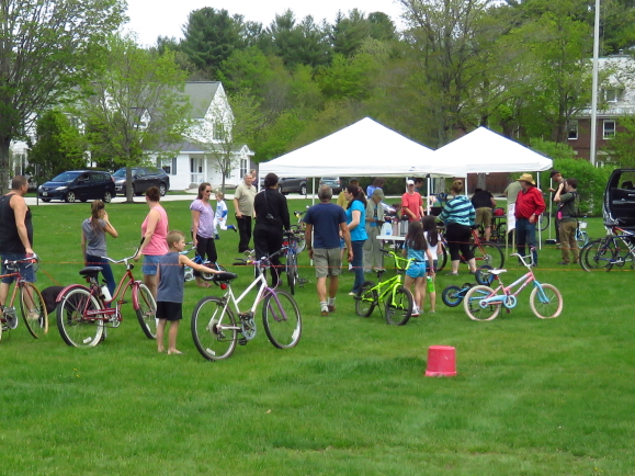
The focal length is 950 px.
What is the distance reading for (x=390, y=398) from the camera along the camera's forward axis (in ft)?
28.1

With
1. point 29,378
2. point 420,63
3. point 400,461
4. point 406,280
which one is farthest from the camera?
point 420,63

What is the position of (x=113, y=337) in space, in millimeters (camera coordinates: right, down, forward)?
(-2489, 1211, 11603)

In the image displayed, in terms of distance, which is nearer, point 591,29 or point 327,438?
point 327,438

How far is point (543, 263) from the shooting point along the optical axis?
66.6 ft

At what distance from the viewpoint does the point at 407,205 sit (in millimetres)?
17928

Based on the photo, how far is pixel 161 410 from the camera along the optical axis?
7980 mm

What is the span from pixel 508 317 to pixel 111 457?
26.5 feet

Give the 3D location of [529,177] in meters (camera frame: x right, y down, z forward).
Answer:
(4.25, -1.22, 19.18)

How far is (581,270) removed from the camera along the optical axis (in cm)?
1900

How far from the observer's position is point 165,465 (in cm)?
645

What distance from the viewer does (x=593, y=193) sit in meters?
35.6

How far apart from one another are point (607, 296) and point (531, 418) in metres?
8.29

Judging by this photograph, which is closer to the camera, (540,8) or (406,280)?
(406,280)

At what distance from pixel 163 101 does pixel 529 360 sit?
38346 mm

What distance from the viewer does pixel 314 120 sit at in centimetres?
6651

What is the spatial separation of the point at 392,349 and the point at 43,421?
4706mm

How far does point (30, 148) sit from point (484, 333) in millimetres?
42787

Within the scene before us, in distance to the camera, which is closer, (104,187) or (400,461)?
(400,461)

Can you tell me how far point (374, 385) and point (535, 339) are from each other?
3.46m

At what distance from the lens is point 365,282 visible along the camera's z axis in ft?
45.0

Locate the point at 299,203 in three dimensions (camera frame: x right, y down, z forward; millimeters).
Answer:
(-834, -1642, 45307)

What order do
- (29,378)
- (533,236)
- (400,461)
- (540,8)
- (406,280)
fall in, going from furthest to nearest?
1. (540,8)
2. (533,236)
3. (406,280)
4. (29,378)
5. (400,461)
